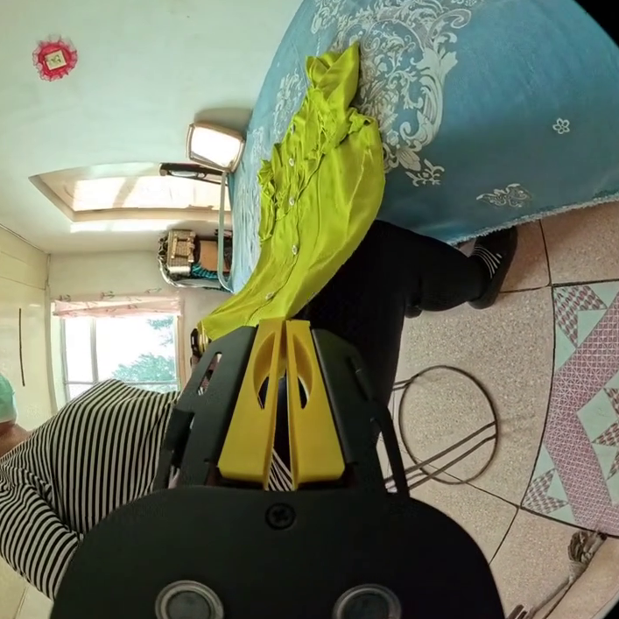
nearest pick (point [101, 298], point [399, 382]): point [399, 382]
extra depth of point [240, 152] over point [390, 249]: 4.6 ft
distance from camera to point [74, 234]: 9.2 ft
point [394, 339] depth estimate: 1.4 ft
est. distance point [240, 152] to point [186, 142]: 1.6 ft
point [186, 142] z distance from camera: 5.5 ft
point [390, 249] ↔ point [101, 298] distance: 17.0 ft
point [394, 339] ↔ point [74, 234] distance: 16.0 ft
